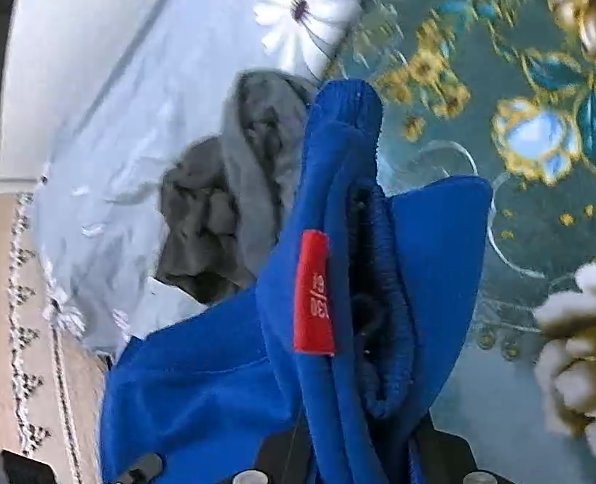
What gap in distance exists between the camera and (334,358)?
93 mm

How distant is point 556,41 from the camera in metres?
0.300

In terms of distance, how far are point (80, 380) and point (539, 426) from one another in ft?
3.901

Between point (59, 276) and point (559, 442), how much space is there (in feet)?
3.984

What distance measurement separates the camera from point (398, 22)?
1.497ft

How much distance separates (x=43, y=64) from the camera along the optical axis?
1304 mm

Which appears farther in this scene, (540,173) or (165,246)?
(165,246)

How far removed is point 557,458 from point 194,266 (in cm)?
53.9

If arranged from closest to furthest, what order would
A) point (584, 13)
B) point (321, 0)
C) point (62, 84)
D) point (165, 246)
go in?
point (584, 13)
point (321, 0)
point (165, 246)
point (62, 84)

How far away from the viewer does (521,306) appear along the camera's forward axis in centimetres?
33.1

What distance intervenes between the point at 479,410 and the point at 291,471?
338 mm

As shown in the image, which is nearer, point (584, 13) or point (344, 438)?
point (344, 438)

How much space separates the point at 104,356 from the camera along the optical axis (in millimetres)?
1200

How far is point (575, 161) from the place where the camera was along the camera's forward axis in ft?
0.956

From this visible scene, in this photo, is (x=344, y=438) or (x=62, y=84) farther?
(x=62, y=84)

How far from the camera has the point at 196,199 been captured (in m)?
0.643

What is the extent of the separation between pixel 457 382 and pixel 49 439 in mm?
1107

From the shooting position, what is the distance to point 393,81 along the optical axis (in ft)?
1.527

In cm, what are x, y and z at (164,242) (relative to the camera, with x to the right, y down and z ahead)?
(-22.0, -0.1, 71.9)

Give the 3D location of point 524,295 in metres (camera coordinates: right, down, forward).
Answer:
(0.182, 0.042, 0.329)

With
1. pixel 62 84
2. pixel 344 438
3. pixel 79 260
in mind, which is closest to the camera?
pixel 344 438

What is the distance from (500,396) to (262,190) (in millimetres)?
368

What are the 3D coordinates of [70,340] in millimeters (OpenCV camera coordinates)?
(-682, 274, 1190)
